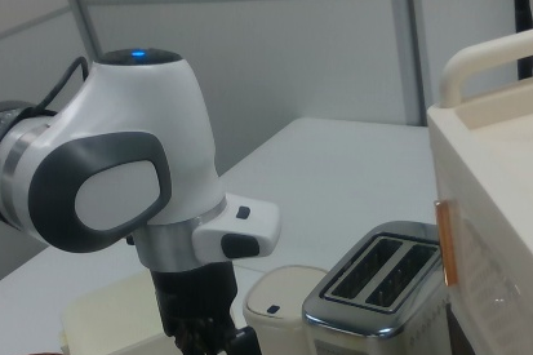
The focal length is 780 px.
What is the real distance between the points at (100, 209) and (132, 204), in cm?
2.6
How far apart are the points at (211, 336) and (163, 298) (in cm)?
5.7
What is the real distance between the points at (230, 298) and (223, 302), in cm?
0.9
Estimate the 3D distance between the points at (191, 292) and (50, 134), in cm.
18.8
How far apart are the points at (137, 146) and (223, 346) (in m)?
0.229
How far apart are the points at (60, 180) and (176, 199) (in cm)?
10.9
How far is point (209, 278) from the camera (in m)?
0.691
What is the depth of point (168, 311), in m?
0.713
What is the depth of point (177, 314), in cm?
70.7
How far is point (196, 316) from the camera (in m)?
0.705
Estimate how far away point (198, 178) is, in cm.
64.6
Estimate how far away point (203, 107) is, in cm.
63.9
